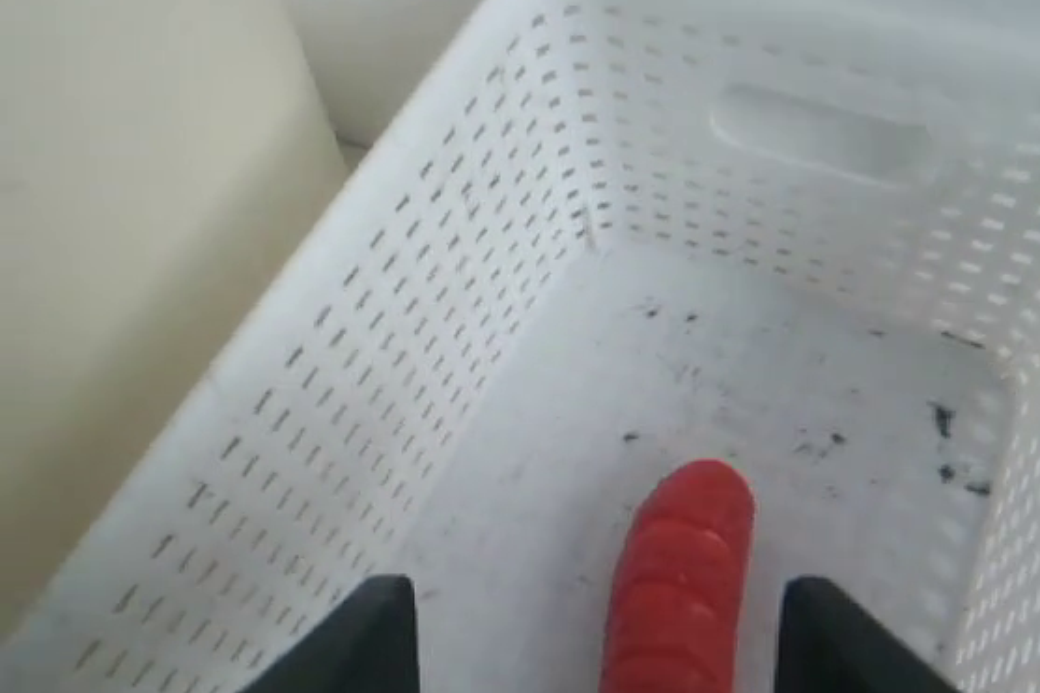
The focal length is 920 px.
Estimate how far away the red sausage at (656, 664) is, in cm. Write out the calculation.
True span: about 2.7 cm
Edges: (603, 662), (735, 669)
Span in pixels = sqrt((735 - 603)^2 + (669 - 662)^2) = 132 px
Distance = focal length * true span / span in pixels = 920 * 2.7 / 132 = 18.8 cm
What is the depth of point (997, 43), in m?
0.18
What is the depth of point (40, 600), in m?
0.14
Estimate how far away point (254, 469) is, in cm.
16.8
